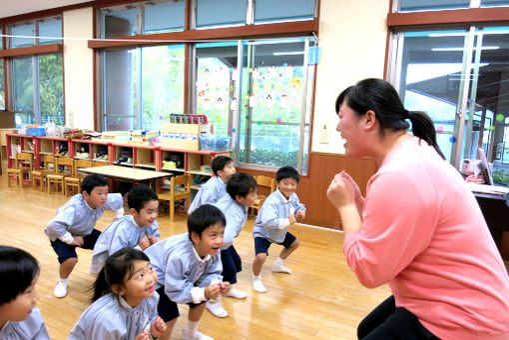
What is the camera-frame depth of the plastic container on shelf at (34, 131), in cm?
642.6
